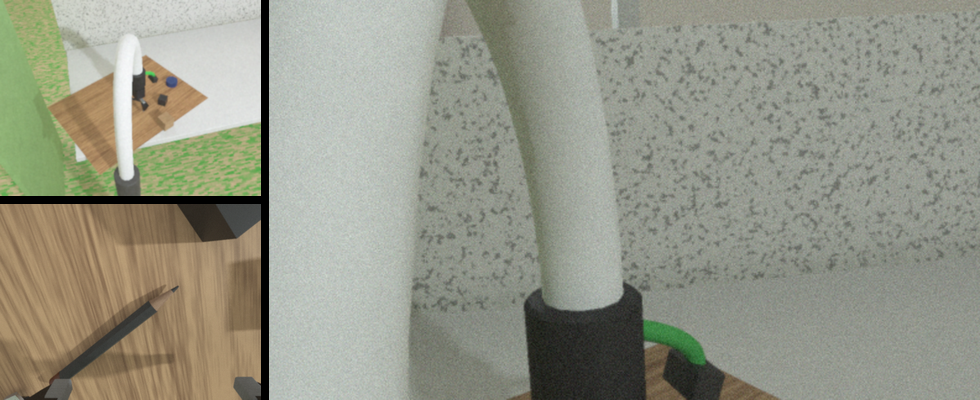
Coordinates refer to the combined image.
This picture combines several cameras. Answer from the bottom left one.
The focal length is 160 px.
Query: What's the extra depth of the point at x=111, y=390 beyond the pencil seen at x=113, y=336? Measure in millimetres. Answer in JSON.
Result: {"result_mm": 26}
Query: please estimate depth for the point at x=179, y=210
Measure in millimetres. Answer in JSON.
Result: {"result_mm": 96}
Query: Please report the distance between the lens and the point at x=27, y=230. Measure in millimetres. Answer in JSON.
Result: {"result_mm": 99}
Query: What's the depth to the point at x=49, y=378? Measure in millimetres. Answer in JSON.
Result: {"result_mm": 132}
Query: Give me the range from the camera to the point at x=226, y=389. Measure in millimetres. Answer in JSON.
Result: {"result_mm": 135}
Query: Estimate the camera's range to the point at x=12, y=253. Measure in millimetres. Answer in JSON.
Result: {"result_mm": 103}
